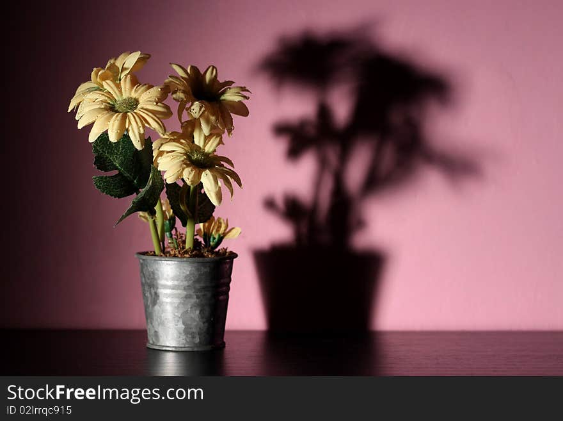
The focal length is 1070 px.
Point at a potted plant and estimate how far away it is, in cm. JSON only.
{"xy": [186, 187], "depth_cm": 81.0}
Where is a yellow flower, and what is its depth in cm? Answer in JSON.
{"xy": [125, 110], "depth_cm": 76.9}
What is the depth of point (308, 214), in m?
0.906
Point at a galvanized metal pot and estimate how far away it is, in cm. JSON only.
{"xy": [185, 300], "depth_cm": 79.3}
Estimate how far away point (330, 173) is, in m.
0.904
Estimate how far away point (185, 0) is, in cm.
90.5
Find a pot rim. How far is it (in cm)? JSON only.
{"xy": [185, 259], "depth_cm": 78.7}
